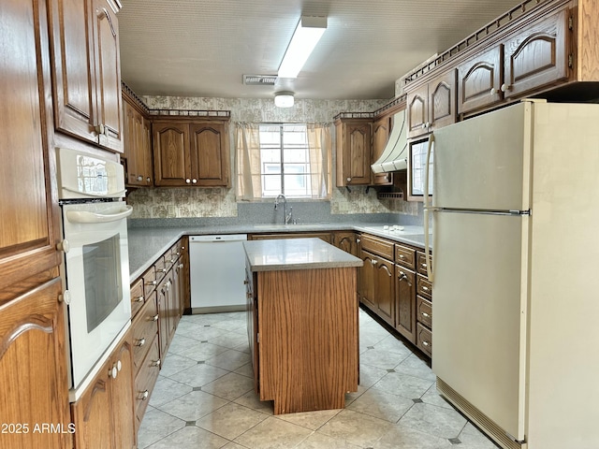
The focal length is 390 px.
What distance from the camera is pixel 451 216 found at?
231 centimetres

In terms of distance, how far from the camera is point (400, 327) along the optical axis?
3422 millimetres

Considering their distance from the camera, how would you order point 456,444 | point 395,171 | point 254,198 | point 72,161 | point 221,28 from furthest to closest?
point 254,198
point 395,171
point 221,28
point 456,444
point 72,161

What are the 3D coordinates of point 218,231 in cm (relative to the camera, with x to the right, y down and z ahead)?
(-92, 8, 439)

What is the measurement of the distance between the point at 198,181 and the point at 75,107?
348 centimetres

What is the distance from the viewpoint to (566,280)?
180cm

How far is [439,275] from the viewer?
2.47 meters

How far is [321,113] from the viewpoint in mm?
5203

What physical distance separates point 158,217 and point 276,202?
1512mm

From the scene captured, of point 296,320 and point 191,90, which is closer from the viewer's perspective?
point 296,320

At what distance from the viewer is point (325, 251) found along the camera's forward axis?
2725 millimetres

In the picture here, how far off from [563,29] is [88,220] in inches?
85.2

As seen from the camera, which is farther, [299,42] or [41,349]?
[299,42]

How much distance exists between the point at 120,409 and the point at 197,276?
286 centimetres

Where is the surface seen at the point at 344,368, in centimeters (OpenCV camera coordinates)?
(28, 88, 238)

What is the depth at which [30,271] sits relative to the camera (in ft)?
2.89

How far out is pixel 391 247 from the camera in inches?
139

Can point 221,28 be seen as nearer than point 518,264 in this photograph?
No

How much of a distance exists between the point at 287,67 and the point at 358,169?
168cm

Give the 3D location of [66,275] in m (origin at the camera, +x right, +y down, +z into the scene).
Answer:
(-0.64, 0.14, 1.06)

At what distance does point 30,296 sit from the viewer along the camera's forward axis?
880 mm

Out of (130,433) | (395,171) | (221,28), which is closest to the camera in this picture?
(130,433)

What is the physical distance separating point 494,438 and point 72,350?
206 cm
